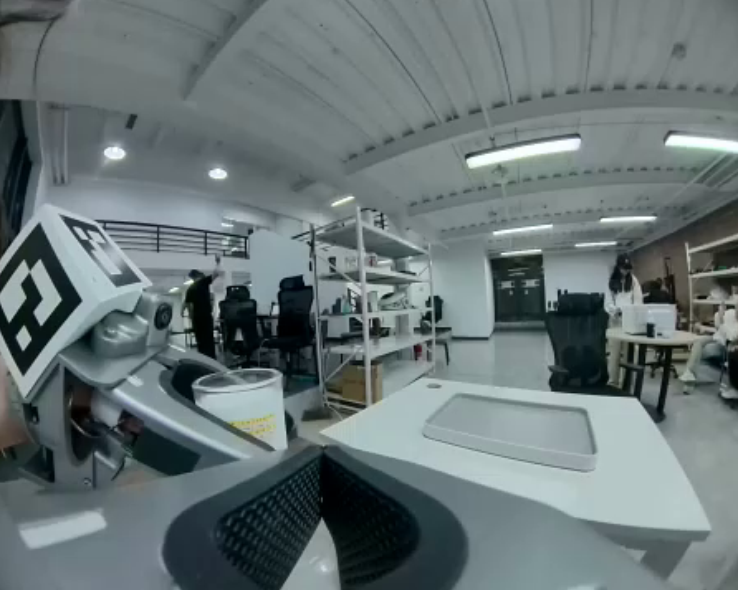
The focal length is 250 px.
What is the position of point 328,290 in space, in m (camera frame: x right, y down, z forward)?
(-0.377, -0.051, 2.329)

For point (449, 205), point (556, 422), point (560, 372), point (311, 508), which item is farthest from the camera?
point (449, 205)

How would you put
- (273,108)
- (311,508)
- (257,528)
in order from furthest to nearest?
(273,108) → (311,508) → (257,528)

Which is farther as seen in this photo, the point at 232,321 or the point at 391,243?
the point at 391,243

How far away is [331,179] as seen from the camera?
2999mm

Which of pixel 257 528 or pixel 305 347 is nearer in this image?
pixel 257 528

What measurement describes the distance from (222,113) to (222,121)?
104mm

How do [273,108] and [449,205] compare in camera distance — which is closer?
[273,108]

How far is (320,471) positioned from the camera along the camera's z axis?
3.30 inches

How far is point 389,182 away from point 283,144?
1543 millimetres

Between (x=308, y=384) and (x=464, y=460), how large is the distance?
1.949m

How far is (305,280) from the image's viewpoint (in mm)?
2322

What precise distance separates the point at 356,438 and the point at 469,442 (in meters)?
0.243

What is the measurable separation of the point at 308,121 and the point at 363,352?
81.75 inches

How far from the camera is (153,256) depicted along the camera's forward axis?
4.404 metres

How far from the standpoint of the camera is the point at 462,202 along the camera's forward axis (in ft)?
12.296

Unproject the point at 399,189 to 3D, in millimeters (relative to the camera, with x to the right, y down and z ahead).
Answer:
(459, -1531, 3585)

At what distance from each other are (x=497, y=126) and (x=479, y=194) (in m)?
1.820

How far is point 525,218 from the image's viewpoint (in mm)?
4604

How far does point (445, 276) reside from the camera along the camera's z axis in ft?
18.643

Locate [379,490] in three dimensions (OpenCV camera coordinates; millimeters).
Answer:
(5, 61, 65)

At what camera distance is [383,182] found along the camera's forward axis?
3.356m

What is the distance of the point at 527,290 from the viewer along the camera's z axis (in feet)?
18.324
